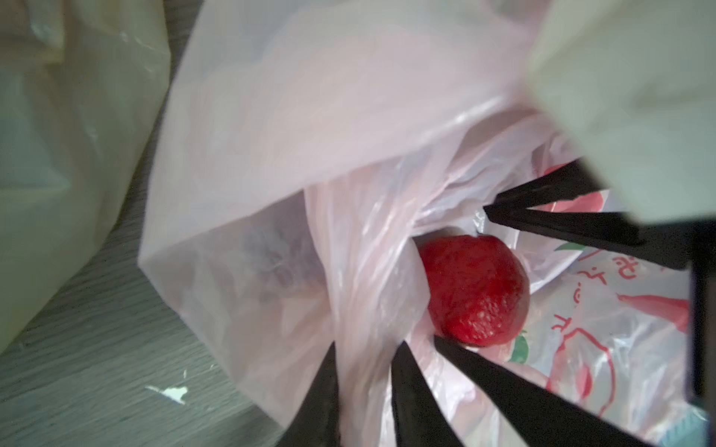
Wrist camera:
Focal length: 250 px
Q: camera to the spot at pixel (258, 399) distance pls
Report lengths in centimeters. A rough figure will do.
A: 14
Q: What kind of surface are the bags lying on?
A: A grey, wood-grained surface
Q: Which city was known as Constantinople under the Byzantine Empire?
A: Istanbul
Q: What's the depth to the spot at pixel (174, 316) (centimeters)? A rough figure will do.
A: 13
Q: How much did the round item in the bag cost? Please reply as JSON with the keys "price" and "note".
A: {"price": null, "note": "The photo doesn't show what it cost, so I can't tell."}
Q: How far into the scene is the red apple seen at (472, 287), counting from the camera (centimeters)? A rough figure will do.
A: 10
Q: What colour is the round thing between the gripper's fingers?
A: The round thing is a deep red.
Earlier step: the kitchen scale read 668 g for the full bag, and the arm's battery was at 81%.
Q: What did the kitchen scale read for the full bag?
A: 668 g
